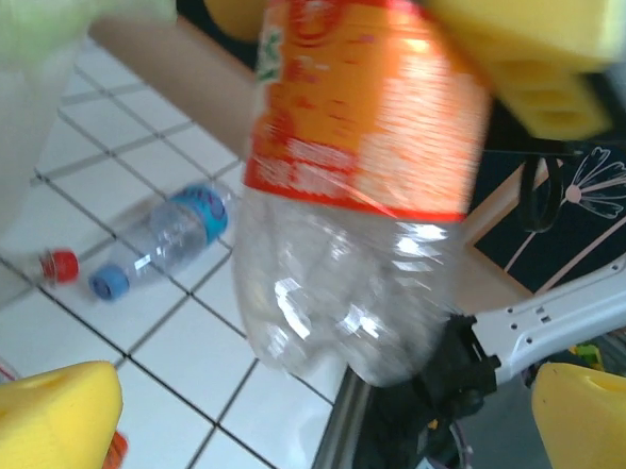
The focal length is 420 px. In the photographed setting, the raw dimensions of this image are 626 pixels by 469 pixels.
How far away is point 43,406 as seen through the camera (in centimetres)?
7.2

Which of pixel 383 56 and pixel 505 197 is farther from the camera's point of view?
pixel 505 197

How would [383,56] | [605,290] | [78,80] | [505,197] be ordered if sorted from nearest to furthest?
[383,56] < [605,290] < [78,80] < [505,197]

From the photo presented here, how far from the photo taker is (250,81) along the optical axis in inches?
27.93

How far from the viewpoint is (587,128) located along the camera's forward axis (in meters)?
0.101

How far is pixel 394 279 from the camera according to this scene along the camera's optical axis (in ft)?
0.313

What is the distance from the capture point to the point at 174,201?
0.449 metres

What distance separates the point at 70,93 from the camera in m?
0.576

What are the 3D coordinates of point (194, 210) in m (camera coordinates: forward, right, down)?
(0.446, -0.125, -0.026)

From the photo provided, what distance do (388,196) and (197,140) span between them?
635 mm

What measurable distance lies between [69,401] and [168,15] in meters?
0.259

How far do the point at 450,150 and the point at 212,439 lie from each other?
358mm

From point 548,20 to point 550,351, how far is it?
409 millimetres

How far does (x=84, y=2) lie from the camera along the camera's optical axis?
0.243 metres

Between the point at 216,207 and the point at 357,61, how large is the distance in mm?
408

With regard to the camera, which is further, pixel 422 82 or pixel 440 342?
pixel 440 342

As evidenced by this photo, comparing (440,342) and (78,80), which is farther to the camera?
(78,80)

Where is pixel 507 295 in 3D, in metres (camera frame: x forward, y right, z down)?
(0.737, 0.344, 0.107)

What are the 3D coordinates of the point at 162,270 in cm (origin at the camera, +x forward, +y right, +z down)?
(45.5, -16.2, 3.9)

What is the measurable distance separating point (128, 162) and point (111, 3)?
32.3 cm

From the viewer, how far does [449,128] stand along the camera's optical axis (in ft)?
0.286

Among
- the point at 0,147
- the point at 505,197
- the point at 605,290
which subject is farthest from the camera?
the point at 505,197

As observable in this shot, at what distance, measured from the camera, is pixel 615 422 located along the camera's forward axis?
2.69 inches
